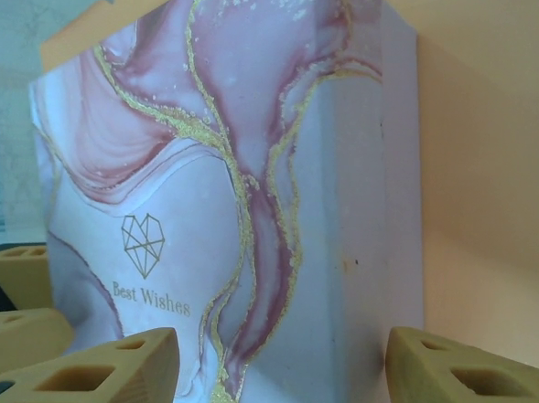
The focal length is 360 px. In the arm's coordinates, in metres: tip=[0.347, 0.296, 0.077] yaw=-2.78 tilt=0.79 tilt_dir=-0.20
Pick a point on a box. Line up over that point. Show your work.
Box: pixel (219, 180)
Going straight down, the gripper lands at: (283, 344)
Offset right in the picture ≈ -0.013 m
Offset up in the picture ≈ 0.042 m
Picture right, in the arm's axes = (cos(yaw), sin(yaw)) = (cos(-2.78), sin(-2.78)) = (-0.935, -0.354)
Picture up, in the arm's axes = (-sin(yaw), cos(yaw)) = (0.354, -0.935)
Move = offset right · picture right + offset up · picture up = -0.013 · (-0.935, -0.354) + 0.042 · (0.354, -0.935) = (0.027, -0.035) m
Goal = tip + move = (0.347, 0.296) + (0.027, -0.035) = (0.374, 0.261) m
Length of the move = √(0.027² + (-0.035)²) = 0.044 m
Lined up before the move (within 0.02 m)? 0.044 ≥ 0.02, so no
